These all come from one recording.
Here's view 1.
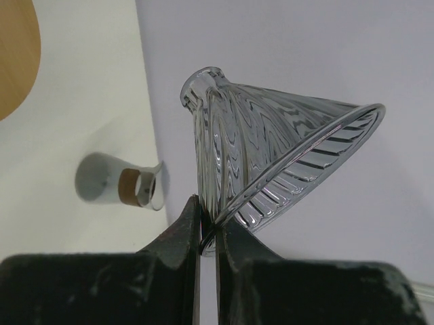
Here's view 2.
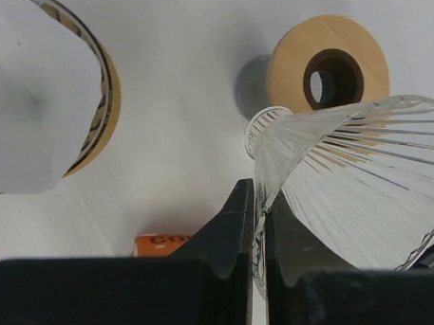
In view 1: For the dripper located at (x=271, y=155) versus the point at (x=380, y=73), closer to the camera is the dripper located at (x=271, y=155).
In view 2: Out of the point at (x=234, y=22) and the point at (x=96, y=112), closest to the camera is the point at (x=96, y=112).
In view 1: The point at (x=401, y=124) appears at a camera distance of 19 inches.
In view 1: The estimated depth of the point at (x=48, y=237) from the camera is 15 inches.
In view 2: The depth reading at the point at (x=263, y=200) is 5 inches.
